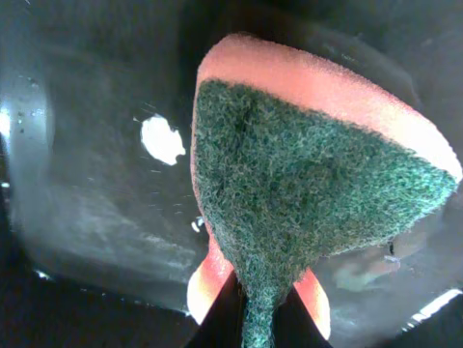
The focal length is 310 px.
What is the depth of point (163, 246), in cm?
12.3
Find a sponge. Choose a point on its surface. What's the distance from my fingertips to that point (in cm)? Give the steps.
Where the fingertips would meet: pixel (255, 286), depth ≈ 9.5 cm
Sponge: pixel (326, 165), depth ≈ 6.3 cm
Ahead = object depth - fingertip depth = 6.3 - 9.5 = -3.2 cm
Right of the fingertips ≈ 1.5 cm
Down from the fingertips ≈ -3.6 cm
Straight-line distance = sqrt(ahead^2 + right^2 + down^2) = sqrt((-3.2)^2 + 1.5^2 + (-3.6)^2) = 5.0 cm
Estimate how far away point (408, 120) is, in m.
0.07
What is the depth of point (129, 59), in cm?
7.9
